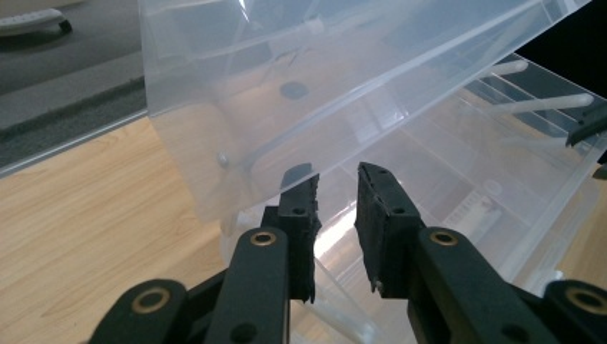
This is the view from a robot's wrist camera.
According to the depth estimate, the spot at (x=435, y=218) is 0.362 meters from the camera.
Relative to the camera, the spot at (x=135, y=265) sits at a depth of 0.301 meters.
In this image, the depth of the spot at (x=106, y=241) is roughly 0.312 meters.
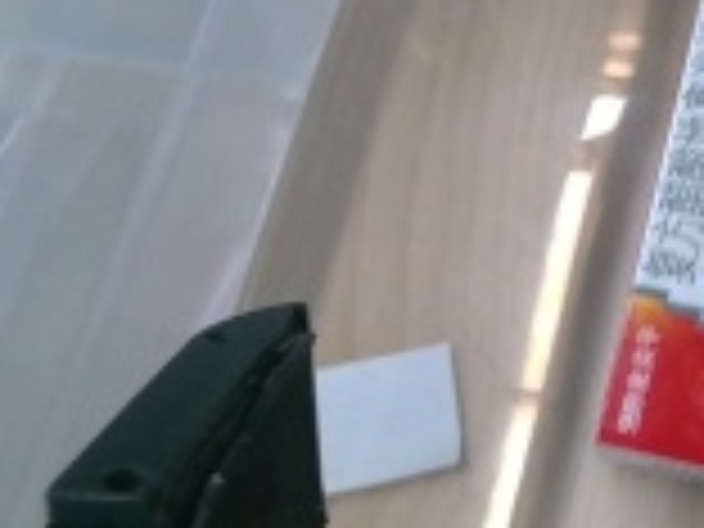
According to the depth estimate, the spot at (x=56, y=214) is 0.295 meters from the camera.
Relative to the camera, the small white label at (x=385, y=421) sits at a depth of 0.238 meters.
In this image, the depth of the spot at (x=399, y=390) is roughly 0.240 meters.
